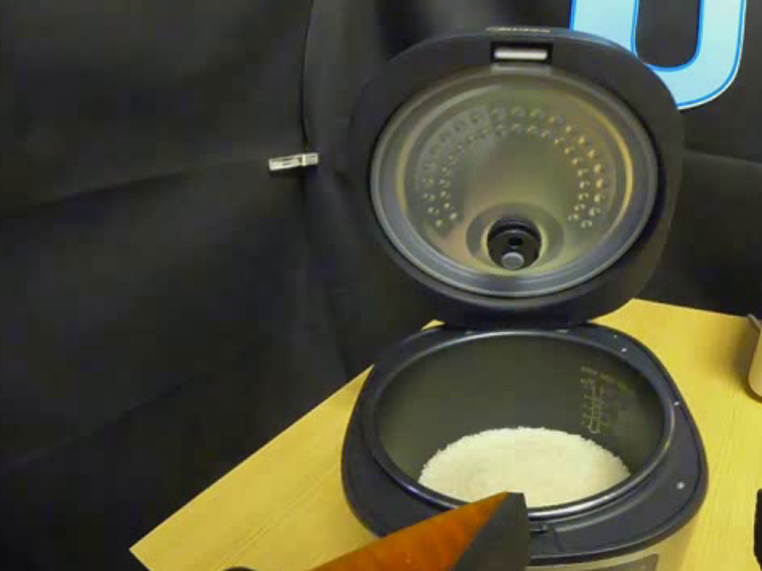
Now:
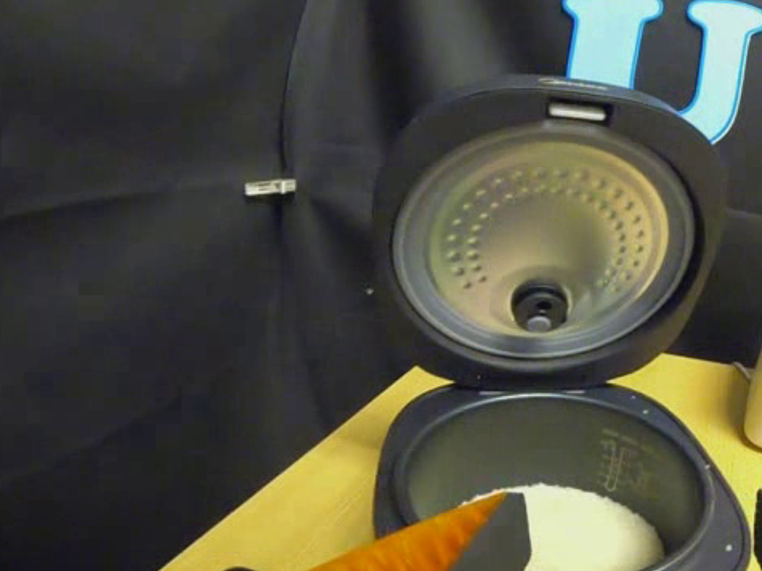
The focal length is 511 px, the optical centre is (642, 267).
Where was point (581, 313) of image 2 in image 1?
[555, 250]
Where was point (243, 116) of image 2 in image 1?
[261, 98]
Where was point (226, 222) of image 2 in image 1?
[251, 197]
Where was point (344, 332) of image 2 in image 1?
[367, 291]
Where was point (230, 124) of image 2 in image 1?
[249, 106]
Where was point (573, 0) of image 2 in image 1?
out of view
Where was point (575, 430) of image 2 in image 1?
[552, 369]
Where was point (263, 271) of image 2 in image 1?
[290, 242]
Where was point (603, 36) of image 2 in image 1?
out of view
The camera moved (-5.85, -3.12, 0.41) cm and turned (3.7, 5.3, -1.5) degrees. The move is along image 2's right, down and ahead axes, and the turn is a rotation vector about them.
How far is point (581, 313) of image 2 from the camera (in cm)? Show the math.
In image 1: (555, 250)
Lens distortion: small
Corrected for the turn = (555, 250) rotated by (-3.7, -5.3, 1.5) degrees = (506, 280)
Parallax in x = 506 − 581 = -75 px
Pixels from centre = 506 − 642 = -136 px
Depth = (focal length × move right − pixels from centre × move ahead) / parallax = (511 × (-5.85) − (-136) × 0.41) / (-75) = (-2989.35 − (-55.76)) / (-75) = -2933.59 / (-75) = 39.1 cm
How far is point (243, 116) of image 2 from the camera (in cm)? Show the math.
In image 1: (261, 98)
Lens distortion: too large to triangulate
Depth ≈ 62.3 cm
